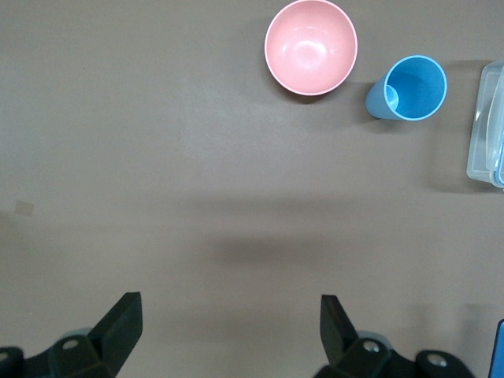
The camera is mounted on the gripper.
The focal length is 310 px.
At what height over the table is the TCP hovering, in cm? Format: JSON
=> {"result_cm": 35.8}
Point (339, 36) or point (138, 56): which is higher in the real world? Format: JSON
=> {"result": "point (339, 36)"}
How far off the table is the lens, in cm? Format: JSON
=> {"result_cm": 51.2}
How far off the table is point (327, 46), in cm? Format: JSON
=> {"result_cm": 1.9}
